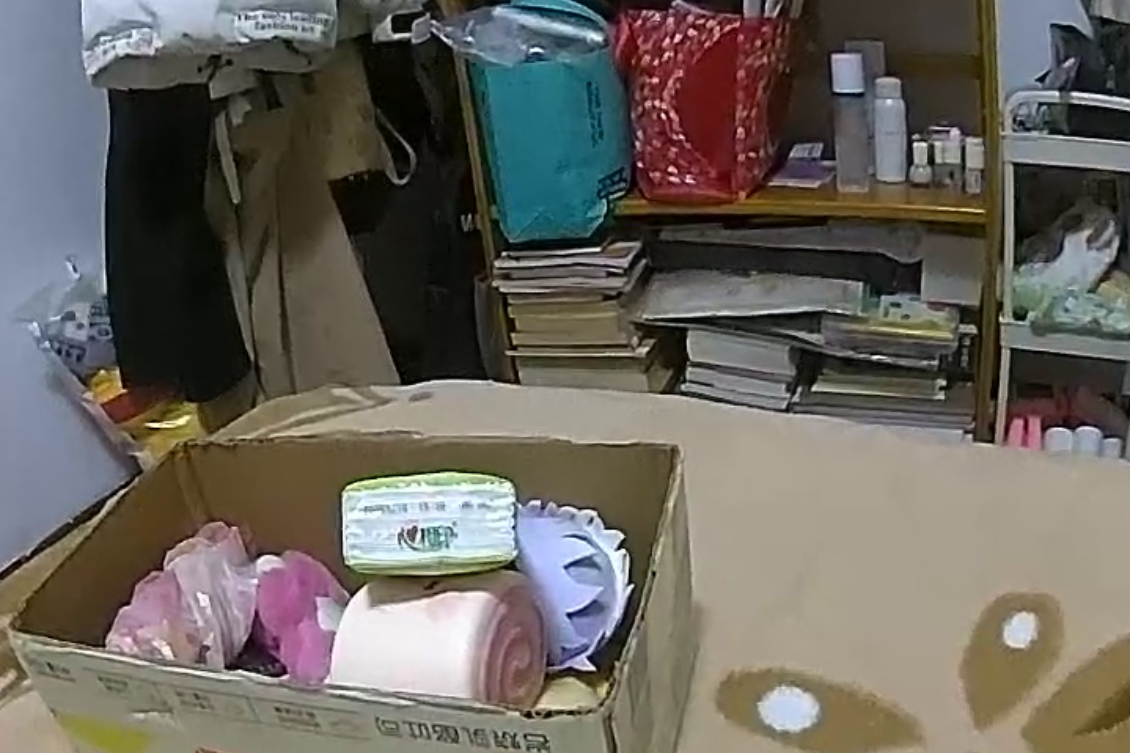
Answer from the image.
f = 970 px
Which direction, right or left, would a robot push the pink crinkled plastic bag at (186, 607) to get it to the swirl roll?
Right

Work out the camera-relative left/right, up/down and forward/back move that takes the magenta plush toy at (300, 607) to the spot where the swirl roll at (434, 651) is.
2.8 inches to the right, then 0.1 inches down, then 4.7 inches back

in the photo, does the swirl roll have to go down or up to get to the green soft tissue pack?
Up

